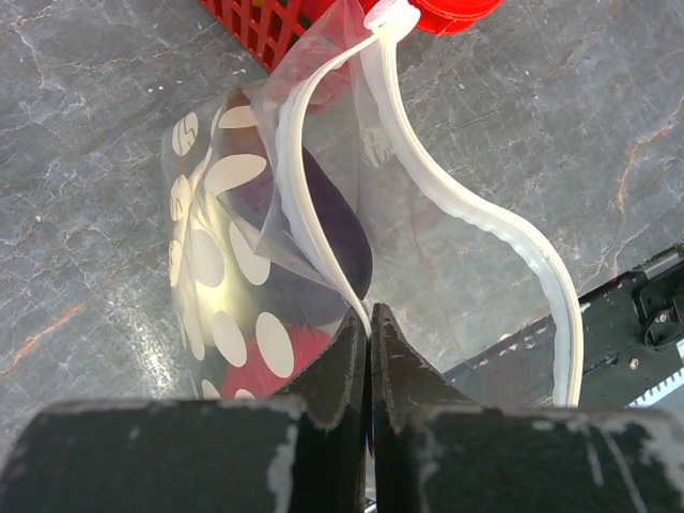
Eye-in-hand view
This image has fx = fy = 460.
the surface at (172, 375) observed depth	0.339 m
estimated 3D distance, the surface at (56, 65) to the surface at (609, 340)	0.515 m
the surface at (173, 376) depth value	0.339 m
